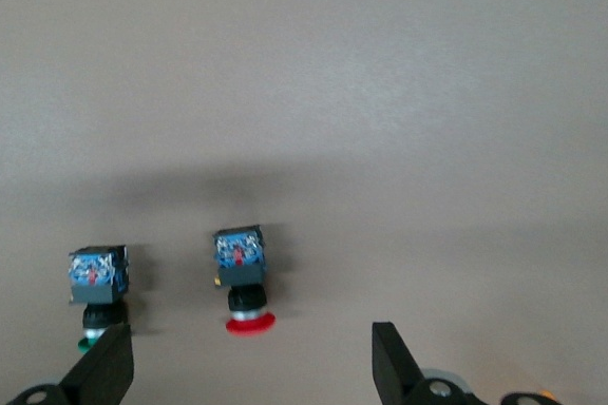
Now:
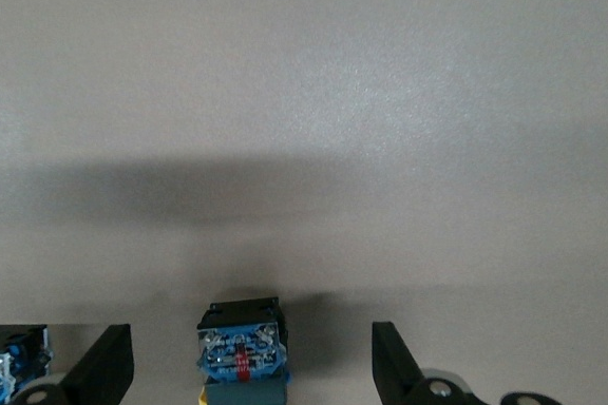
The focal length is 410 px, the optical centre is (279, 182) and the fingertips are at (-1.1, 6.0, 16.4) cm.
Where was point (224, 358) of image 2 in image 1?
[228, 253]
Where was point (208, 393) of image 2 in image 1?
[220, 274]
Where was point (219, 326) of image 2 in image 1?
[224, 235]
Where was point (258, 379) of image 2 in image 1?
[246, 264]
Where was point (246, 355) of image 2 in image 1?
[240, 251]
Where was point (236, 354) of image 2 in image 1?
[234, 251]
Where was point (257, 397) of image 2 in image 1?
[247, 274]
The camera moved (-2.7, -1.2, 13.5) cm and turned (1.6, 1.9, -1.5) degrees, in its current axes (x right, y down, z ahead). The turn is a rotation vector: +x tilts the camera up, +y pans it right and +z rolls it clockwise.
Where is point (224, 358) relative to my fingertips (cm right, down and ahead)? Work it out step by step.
Match in image 1: (228, 253)
Lens distortion: small
Without the rotation = (228, 253) rotated by (-1.6, -1.9, 1.5) degrees = (212, 264)
Disparity in y = 264 - 358 = -94 px
Pixels from centre = 264 - 182 = 82 px
Depth = (focal length * move down - pixels from centre * move ahead) / disparity = (410 * (-1.2) - 82 * 13.5) / (-94) = (-492 - 1107) / (-94) = -1599 / (-94) = 17.0 cm
Right of the camera = (x - centre x) * depth / focal length = (224 - 279) * 17.0 / 410 = -2.3 cm
Down from the camera = (y - centre y) * depth / focal length = (358 - 182) * 17.0 / 410 = 7.3 cm
From the fingertips = (right, down, depth) - fingertips = (-2.3, 7.3, 17.0) - (-1.1, 6.0, 16.4) = (-1.2, 1.3, 0.6) cm
Would closing now pinch that exact spot? maybe
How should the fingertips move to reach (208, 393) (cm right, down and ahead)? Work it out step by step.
Match in image 1: (220, 274)
Lens distortion: small
Without the rotation = (220, 274) rotated by (-1.6, -1.9, 1.5) degrees = (203, 285)
Disparity in y = 285 - 393 = -108 px
Pixels from centre = 285 - 182 = 103 px
Depth = (focal length * move down - pixels from centre * move ahead) / disparity = (410 * (-1.2) - 103 * 13.5) / (-108) = (-492 - 1390.5) / (-108) = -1882.5 / (-108) = 17.4 cm
Right of the camera = (x - centre x) * depth / focal length = (208 - 279) * 17.4 / 410 = -3.0 cm
Down from the camera = (y - centre y) * depth / focal length = (393 - 182) * 17.4 / 410 = 9.0 cm
From the fingertips = (right, down, depth) - fingertips = (-3.0, 9.0, 17.4) - (-1.1, 6.0, 16.4) = (-1.9, 3.0, 1.0) cm
Would closing now pinch that exact spot? no
